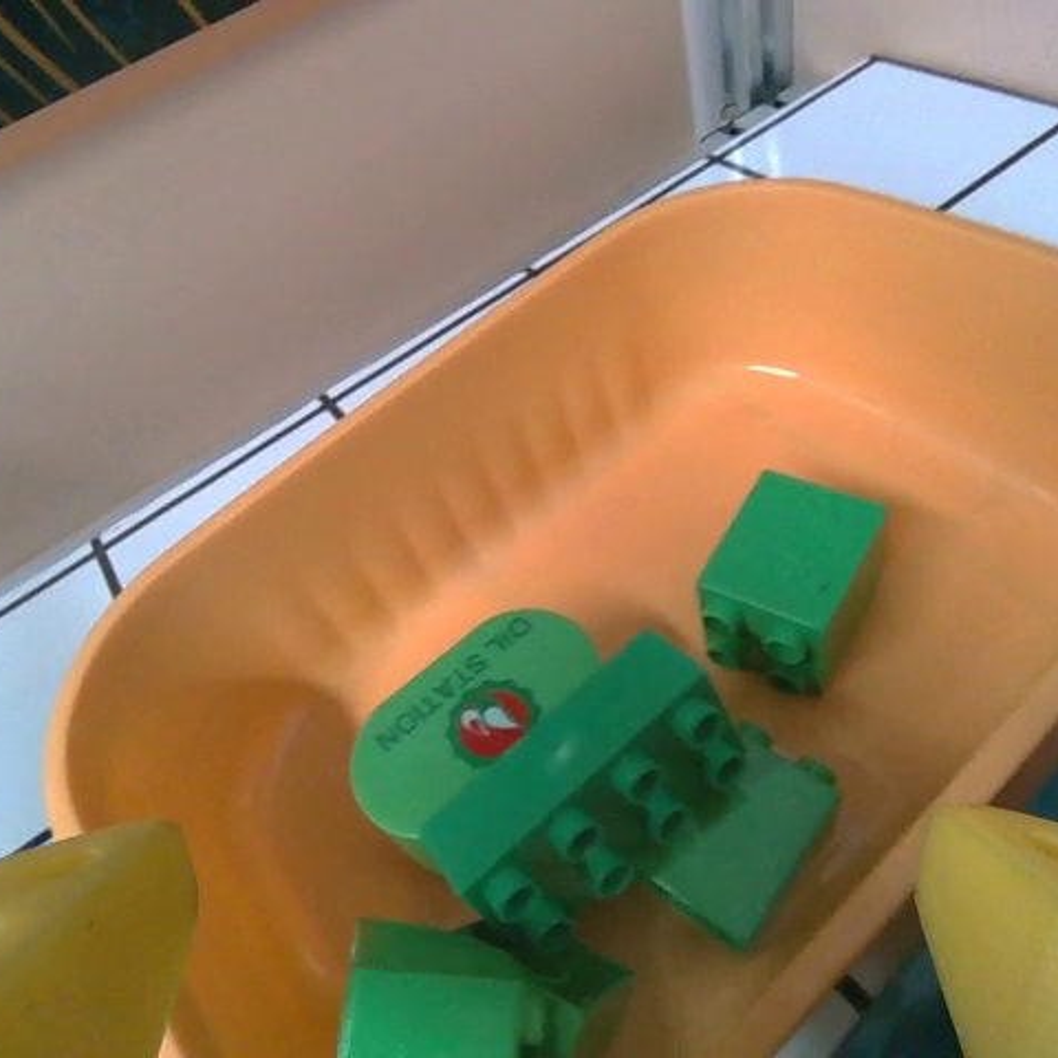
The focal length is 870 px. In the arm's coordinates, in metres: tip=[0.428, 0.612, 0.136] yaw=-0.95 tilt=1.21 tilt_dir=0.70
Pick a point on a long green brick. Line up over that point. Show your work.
Long green brick: pixel (587, 776)
Where the gripper would land: below the picture
Error right in the picture ≈ -0.005 m
Error up in the picture ≈ 0.043 m
Picture right, in the arm's axes = (cos(yaw), sin(yaw)) = (cos(-0.95), sin(-0.95)) = (0.582, -0.813)
Picture up, in the arm's axes = (-sin(yaw), cos(yaw)) = (0.813, 0.582)
Move = error right × picture right + error up × picture up = -0.005 × (0.582, -0.813) + 0.043 × (0.813, 0.582) = (0.032, 0.029) m
Goal = tip + move = (0.428, 0.612) + (0.032, 0.029) = (0.460, 0.641) m
Length of the move = √(0.032² + 0.029²) = 0.043 m
Lined up before the move (within 0.02 m)? 0.043 ≥ 0.02, so no
